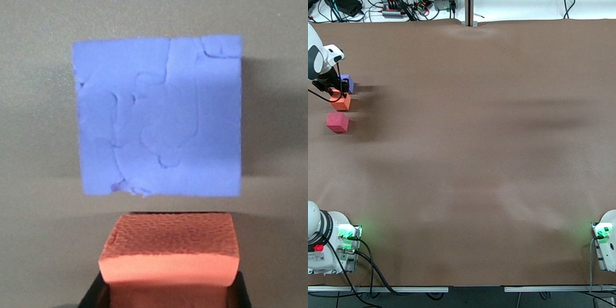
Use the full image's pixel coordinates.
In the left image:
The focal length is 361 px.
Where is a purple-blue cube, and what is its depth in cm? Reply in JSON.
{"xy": [162, 117], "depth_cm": 13.3}
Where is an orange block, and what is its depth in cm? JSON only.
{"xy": [167, 255], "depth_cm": 14.4}
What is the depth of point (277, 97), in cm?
18.5
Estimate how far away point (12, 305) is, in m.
0.22
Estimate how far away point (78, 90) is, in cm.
13.1
